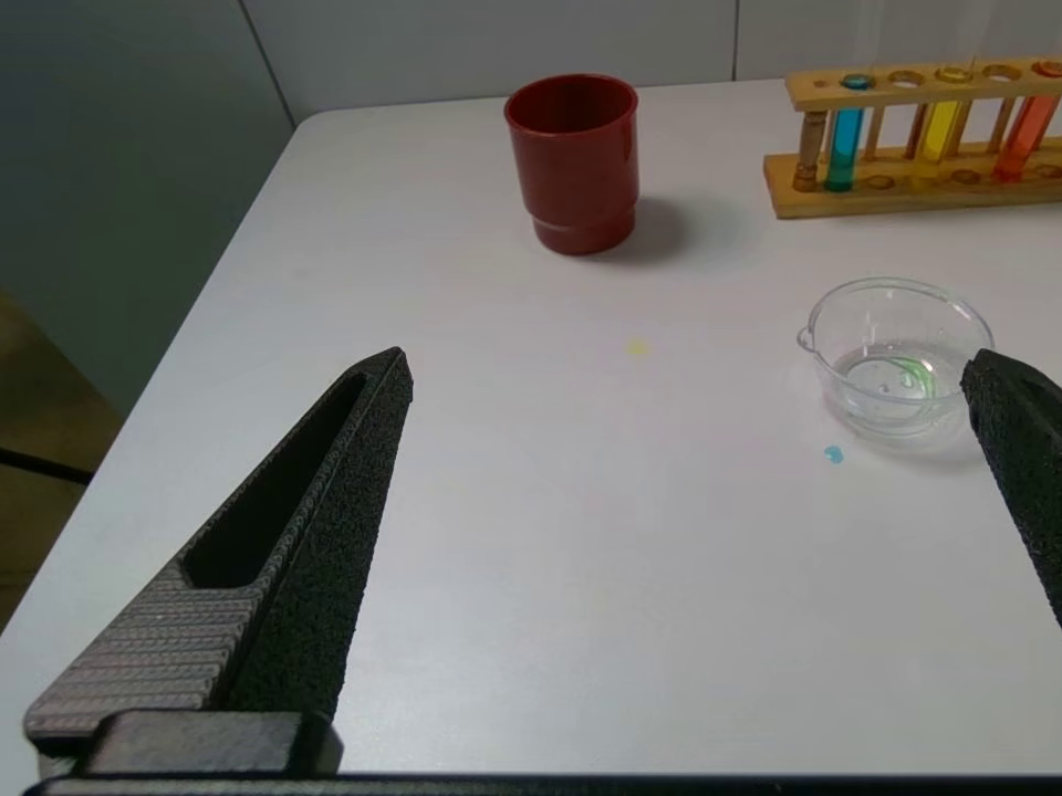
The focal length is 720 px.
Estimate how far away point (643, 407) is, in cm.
38.3
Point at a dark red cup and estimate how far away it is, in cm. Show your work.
Pixel: (570, 112)
Edges: (570, 74), (574, 253)
Size in pixels = sqrt((574 - 570)^2 + (253 - 74)^2) = 179 px
Physical size ≈ 11.3 cm
Depth = focal length * physical size / size in pixels = 720 * 11.3 / 179 = 45.5 cm
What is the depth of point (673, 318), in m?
0.43
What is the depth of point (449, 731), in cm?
28.0
